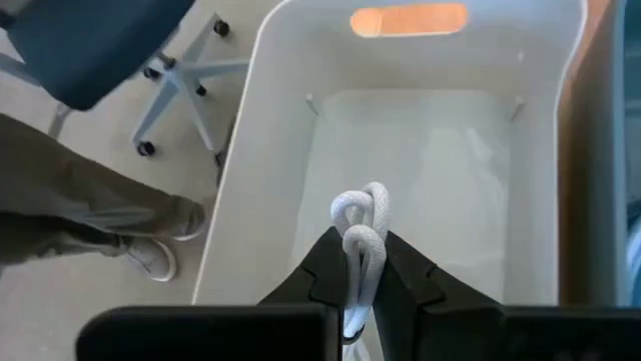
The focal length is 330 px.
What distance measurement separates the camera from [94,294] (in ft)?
3.937

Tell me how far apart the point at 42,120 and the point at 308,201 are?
1.937 meters

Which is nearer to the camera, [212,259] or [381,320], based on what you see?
[381,320]

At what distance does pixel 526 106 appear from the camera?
0.197 m

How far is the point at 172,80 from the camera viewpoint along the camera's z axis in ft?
3.994

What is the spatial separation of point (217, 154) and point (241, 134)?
43.12 inches

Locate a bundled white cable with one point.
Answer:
(363, 217)

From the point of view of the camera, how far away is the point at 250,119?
0.636 ft

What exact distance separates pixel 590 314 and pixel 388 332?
4.9 cm

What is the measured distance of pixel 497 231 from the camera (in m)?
0.195

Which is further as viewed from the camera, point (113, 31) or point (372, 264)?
point (113, 31)

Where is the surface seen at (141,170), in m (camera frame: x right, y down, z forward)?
(-0.730, -0.048, 1.312)

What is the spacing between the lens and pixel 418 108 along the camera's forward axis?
0.230 metres

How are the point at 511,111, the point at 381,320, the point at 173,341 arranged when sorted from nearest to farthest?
1. the point at 173,341
2. the point at 381,320
3. the point at 511,111

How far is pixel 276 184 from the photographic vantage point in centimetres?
21.6

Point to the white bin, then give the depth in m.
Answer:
(270, 119), 0.210 m

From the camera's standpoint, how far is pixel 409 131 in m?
0.228

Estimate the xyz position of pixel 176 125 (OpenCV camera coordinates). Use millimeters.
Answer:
(-591, -232, 1323)

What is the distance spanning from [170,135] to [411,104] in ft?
4.218
